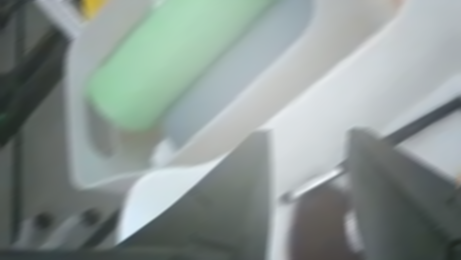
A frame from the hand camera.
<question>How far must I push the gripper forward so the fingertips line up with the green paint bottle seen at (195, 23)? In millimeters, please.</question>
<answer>150 mm</answer>
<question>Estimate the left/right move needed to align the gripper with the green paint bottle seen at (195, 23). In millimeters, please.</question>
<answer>left: 53 mm</answer>
